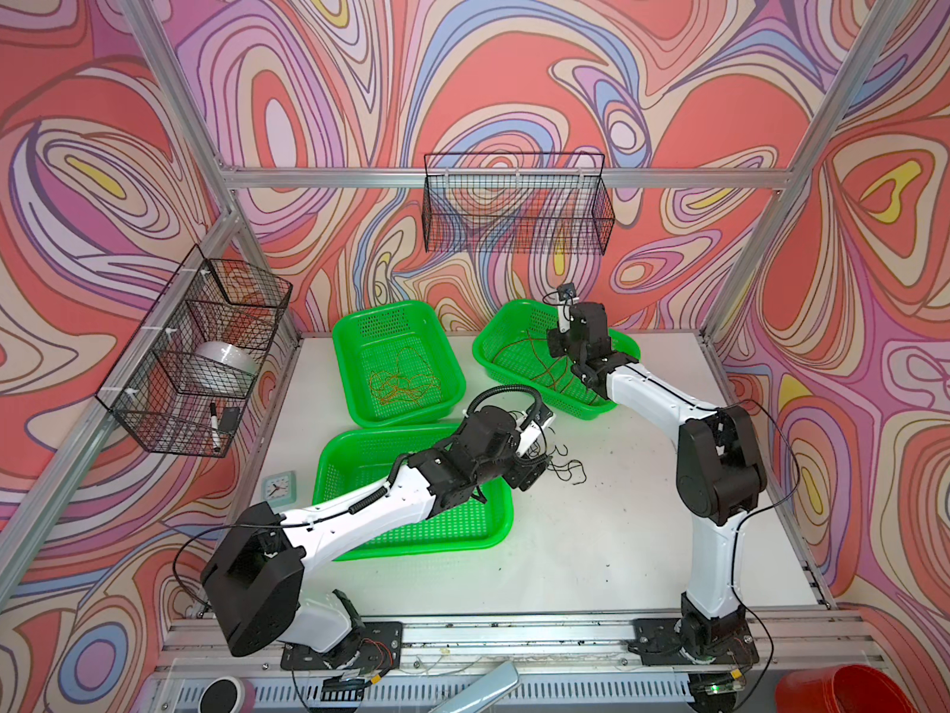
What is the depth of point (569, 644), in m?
0.76
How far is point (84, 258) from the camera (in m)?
0.61
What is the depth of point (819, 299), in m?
0.88
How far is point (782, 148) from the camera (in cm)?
91.4
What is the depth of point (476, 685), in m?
0.67
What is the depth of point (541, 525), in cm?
88.9
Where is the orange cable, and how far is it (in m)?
(412, 379), 1.117 m
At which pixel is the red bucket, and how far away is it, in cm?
(832, 688), 58.7 cm
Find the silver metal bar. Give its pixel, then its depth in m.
(491, 687), 0.663 m
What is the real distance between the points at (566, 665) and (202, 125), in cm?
118.8
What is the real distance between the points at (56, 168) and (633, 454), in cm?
110.3
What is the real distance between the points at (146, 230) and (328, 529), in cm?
63.2
